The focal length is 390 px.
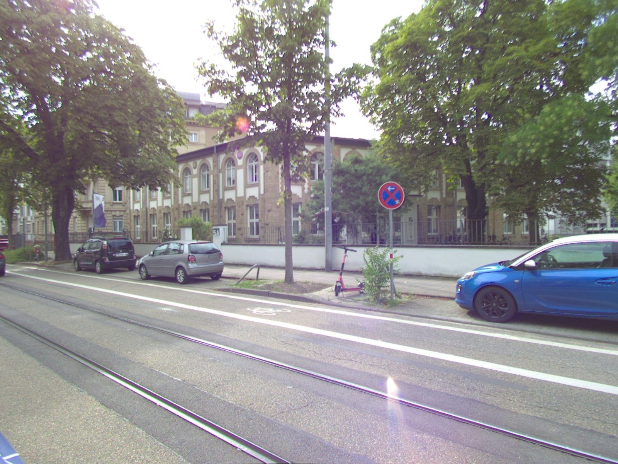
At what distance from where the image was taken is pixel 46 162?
21024mm

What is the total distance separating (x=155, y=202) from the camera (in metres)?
34.6

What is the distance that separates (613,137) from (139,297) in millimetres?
17112

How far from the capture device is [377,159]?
20569mm

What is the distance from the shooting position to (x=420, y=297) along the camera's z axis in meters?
9.49

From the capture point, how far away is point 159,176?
1871 cm

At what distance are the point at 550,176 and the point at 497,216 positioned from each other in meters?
16.8

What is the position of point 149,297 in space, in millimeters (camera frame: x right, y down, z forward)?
(-4134, 1641, 9741)

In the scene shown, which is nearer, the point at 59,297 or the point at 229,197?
the point at 59,297

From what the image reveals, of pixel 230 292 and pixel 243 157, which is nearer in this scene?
pixel 230 292

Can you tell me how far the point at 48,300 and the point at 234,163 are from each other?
2002 cm

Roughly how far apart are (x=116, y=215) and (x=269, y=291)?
42024 millimetres

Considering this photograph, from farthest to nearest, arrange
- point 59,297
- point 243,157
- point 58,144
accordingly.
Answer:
point 243,157 → point 58,144 → point 59,297

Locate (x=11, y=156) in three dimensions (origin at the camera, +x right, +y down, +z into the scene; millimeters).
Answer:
(-20450, -5078, 25244)

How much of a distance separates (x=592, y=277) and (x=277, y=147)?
7.63m

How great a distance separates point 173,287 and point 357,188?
454 inches

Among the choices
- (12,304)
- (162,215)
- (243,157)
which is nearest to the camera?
(12,304)

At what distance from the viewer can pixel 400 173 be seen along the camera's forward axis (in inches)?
825

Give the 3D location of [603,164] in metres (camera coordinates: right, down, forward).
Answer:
(12.05, -2.68, 16.62)

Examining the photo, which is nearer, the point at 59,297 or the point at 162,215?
the point at 59,297

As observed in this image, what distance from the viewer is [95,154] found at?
1836 centimetres

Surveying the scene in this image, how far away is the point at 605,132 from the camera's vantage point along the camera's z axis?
50.7 ft

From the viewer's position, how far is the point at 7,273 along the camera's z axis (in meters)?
14.8
